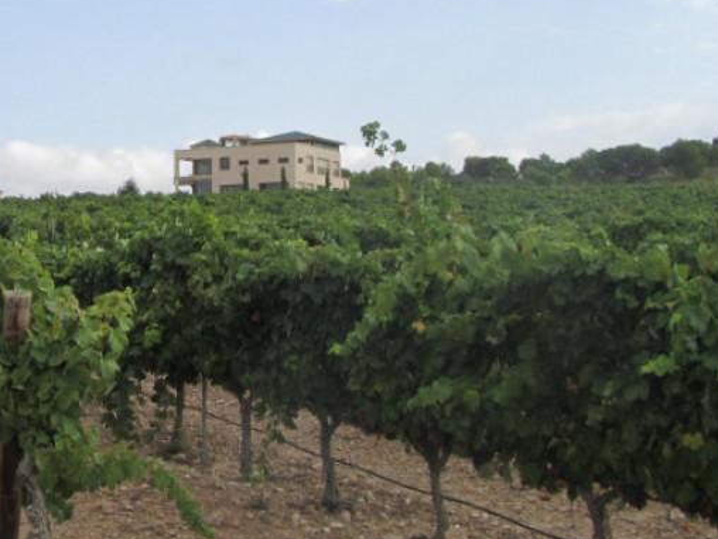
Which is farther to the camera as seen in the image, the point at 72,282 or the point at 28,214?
the point at 28,214

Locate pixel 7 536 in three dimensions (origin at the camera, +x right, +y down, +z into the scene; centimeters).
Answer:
(-144, 110, 378)

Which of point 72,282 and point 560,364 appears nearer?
point 560,364

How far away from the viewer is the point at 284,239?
767 cm

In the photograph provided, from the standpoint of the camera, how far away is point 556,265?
4.18 metres

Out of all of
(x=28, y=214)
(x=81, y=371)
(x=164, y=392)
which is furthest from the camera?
(x=28, y=214)

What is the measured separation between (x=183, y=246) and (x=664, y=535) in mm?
3947

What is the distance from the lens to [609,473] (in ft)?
14.3

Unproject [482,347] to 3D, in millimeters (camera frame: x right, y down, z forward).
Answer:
(614, 388, 4785)

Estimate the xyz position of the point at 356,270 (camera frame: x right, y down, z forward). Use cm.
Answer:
(-2, 1, 589)

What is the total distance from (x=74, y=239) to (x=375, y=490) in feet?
17.0

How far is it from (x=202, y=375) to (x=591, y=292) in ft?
13.0

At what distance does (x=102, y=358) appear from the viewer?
3756mm

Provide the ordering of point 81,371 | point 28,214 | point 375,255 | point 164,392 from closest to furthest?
point 81,371 < point 375,255 < point 164,392 < point 28,214

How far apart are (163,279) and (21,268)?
3.28m

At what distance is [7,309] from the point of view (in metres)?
3.57

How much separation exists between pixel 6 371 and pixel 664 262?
270 cm

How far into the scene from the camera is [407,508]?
21.8 feet

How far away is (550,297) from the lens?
431 centimetres

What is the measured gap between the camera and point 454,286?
4669 millimetres

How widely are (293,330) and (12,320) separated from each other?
2932 millimetres

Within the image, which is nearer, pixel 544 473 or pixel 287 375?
pixel 544 473

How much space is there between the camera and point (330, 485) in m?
6.42
